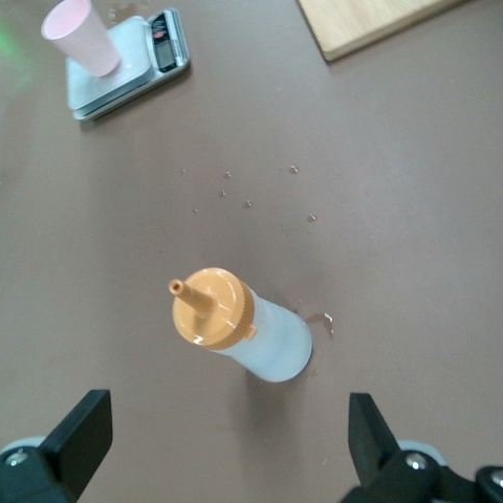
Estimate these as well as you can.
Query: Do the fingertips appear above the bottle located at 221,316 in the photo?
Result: No.
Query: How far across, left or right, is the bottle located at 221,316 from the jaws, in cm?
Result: Left 1.3 cm.
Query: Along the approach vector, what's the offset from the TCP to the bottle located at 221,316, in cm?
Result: 9.7 cm.
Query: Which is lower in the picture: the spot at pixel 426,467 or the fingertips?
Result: The spot at pixel 426,467.
